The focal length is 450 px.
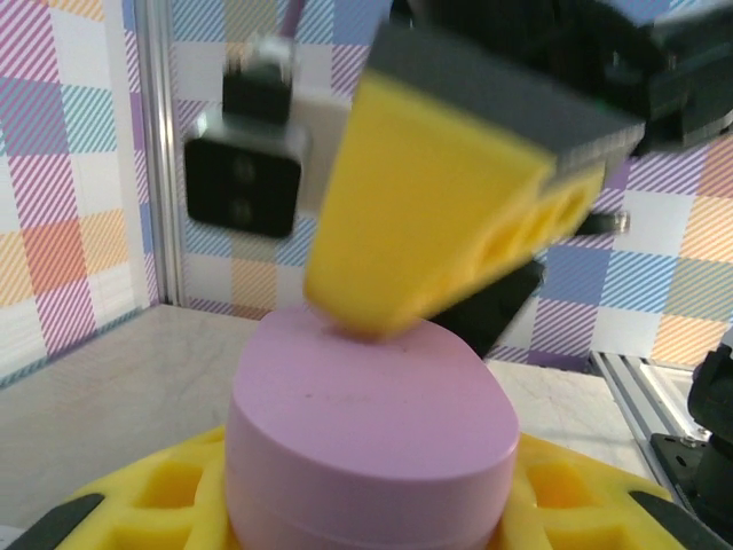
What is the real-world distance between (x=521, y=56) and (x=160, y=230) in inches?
29.43

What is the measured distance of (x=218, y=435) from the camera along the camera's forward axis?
0.258 feet

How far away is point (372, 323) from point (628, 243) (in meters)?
0.700

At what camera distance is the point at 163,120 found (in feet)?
2.415

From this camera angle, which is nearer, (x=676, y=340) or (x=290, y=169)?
(x=290, y=169)

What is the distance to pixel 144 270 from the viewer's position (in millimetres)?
789

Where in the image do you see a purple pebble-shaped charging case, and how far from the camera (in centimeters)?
(372, 430), 5.2 centimeters

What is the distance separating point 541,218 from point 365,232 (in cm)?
3.1

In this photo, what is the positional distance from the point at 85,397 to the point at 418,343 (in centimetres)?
55.6

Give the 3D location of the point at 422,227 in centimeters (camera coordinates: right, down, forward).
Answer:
(0.9, -0.7, 6.5)

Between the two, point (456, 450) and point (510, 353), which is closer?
point (456, 450)

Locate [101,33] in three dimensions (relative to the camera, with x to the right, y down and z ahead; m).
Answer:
(-0.368, -0.345, 0.633)

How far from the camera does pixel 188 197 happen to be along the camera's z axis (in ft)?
0.537

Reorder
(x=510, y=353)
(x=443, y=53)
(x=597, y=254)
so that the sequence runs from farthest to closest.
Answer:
(x=510, y=353) → (x=597, y=254) → (x=443, y=53)

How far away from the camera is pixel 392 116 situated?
66 millimetres

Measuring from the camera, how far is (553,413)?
53.4cm

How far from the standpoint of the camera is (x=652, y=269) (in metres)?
0.651

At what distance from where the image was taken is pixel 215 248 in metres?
0.811
